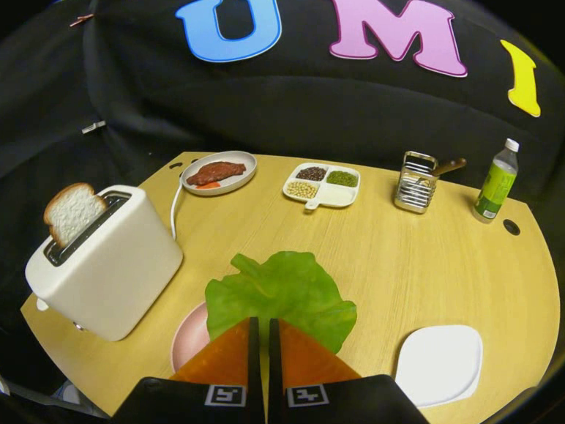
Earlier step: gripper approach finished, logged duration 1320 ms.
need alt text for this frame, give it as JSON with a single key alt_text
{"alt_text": "Wide-angle gripper view of a wooden table with kitchen items and food, in front of a black backdrop with colorful letters."}
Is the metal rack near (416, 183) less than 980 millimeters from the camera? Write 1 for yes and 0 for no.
1
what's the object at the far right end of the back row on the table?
It's a clear plastic bottle with a green label and a white cap.
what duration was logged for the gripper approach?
The gripper approach was logged at 1320 ms.
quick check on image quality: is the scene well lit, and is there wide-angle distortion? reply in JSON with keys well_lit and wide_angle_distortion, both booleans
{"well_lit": true, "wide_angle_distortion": true}
